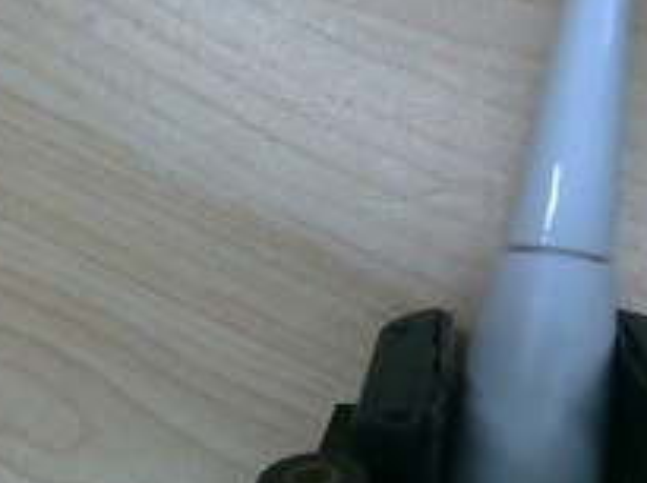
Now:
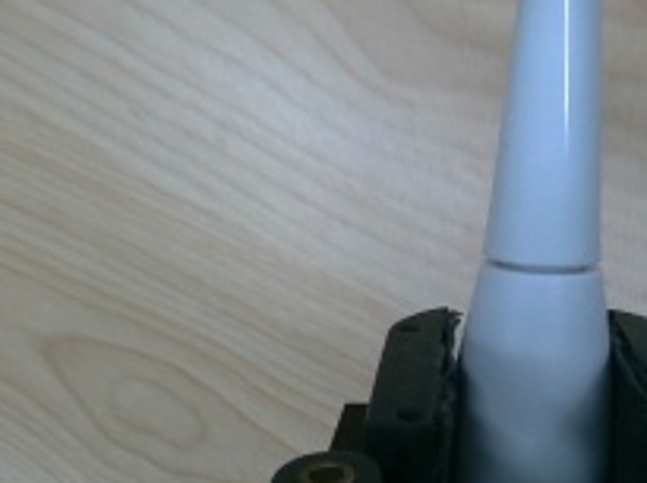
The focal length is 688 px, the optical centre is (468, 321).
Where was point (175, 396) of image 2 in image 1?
[45, 382]
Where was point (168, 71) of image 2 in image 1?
out of view
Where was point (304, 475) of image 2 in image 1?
on the gripper
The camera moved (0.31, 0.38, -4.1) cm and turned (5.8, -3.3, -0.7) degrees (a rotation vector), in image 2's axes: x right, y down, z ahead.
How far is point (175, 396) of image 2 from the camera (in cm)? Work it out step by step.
In image 1: (45, 382)
Lens distortion: small
Corrected for the turn = (45, 382) rotated by (-5.8, 3.3, 0.7) degrees = (91, 445)
Disparity in x = 91 - 175 = -84 px
Pixels from centre = 91 - 468 = -377 px
Depth = (focal length * move right - pixels from centre * move ahead) / disparity = (688 * 0.31 - (-377) * (-4.1)) / (-84) = (213.28 - 1545.7) / (-84) = -1332.42 / (-84) = 15.9 cm
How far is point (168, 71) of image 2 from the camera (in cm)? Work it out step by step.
In image 1: out of view, so can't triangulate
Depth ~ 16.4 cm
